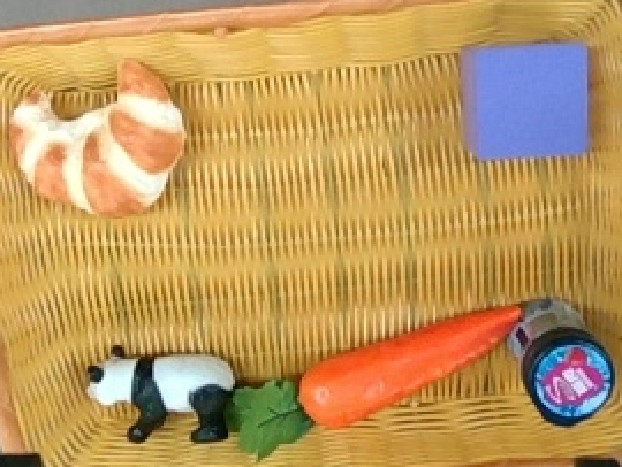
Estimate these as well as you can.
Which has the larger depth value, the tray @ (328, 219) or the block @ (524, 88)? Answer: The tray is more distant.
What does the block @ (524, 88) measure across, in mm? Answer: 68 millimetres or so.
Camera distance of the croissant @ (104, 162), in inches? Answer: 19.8 inches, roughly.
